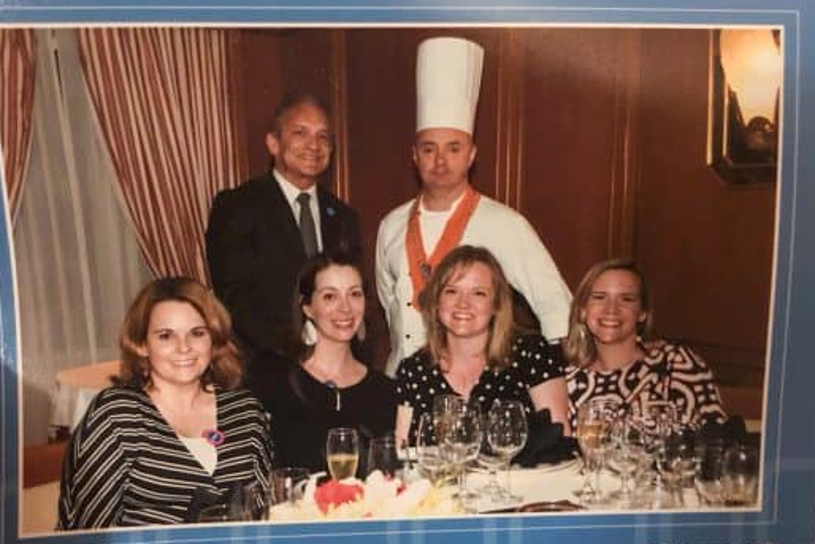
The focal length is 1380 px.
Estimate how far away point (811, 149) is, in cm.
30.6
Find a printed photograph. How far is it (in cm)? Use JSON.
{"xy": [387, 272], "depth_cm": 30.5}
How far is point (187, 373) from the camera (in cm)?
30.6
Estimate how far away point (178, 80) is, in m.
0.30
